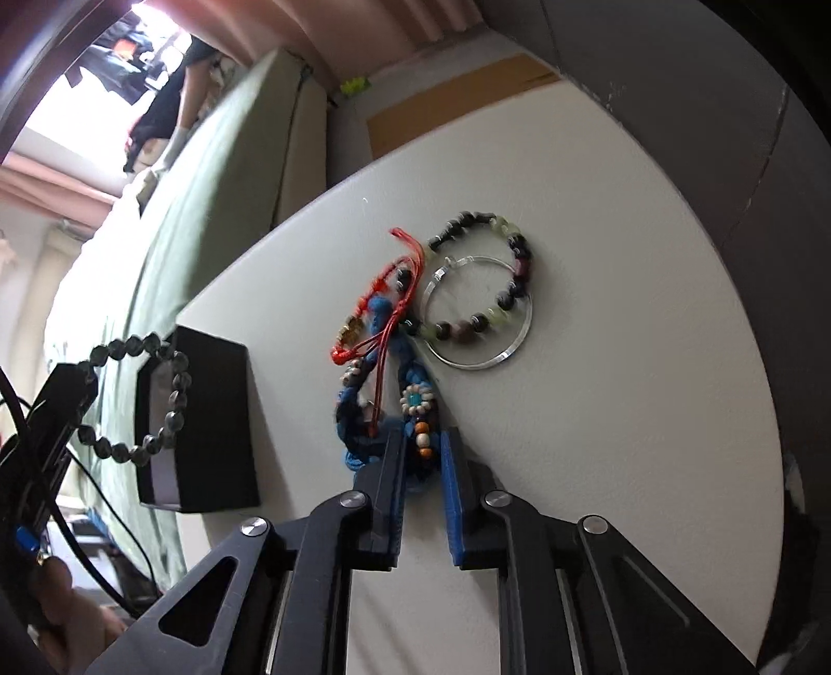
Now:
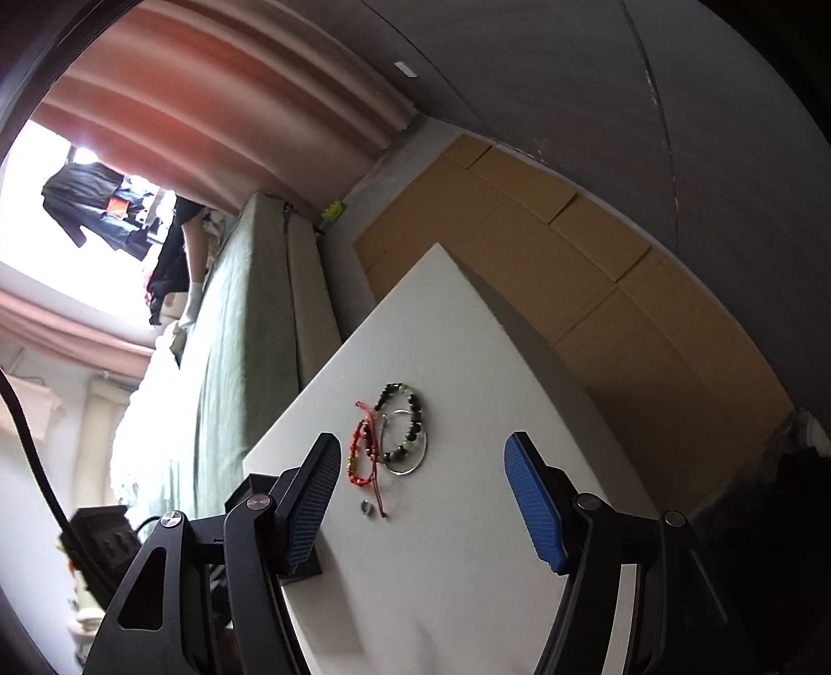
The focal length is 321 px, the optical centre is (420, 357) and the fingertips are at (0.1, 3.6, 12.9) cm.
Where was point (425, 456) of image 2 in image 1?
[523, 345]
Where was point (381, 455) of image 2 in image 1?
[424, 325]
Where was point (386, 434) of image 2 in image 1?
[442, 293]
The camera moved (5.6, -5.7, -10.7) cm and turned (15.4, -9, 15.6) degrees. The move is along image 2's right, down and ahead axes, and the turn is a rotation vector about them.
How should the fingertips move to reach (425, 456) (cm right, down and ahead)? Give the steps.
Same point in image 1: (523, 345)
Lens distortion: small
With the camera's turn undone = (523, 345) rotated by (-15.4, 9, -15.6) degrees = (588, 396)
Parallax in x = 588 - 425 = 163 px
Pixels from centre = 588 - 420 = 168 px
Depth = (focal length * move right - pixels from centre * move ahead) / parallax = (321 * 5.6 - 168 * (-10.7)) / 163 = (1797.6 - (-1797.6)) / 163 = 3595.2 / 163 = 22.1 cm
Right of the camera ≈ 0.4 cm
Down from the camera ≈ 7.1 cm
Offset = (right, down, depth) - fingertips = (0.4, 7.1, 22.1) - (0.1, 3.6, 12.9) = (0.3, 3.5, 9.2) cm
Would closing now pinch that exact spot? no
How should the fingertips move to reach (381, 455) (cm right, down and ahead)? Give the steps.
Same point in image 1: (424, 325)
Lens distortion: small
With the camera's turn undone = (424, 325) rotated by (-15.4, 9, -15.6) degrees = (478, 404)
Parallax in x = 478 - 381 = 97 px
Pixels from centre = 478 - 420 = 58 px
Depth = (focal length * move right - pixels from centre * move ahead) / parallax = (321 * 5.6 - 58 * (-10.7)) / 97 = (1797.6 - (-620.6)) / 97 = 2418.2 / 97 = 24.9 cm
Right of the camera ≈ -3.1 cm
Down from the camera ≈ 7.9 cm
Offset = (right, down, depth) - fingertips = (-3.1, 7.9, 24.9) - (0.1, 3.6, 12.9) = (-3.2, 4.3, 12.0) cm
Would closing now pinch that exact spot? no
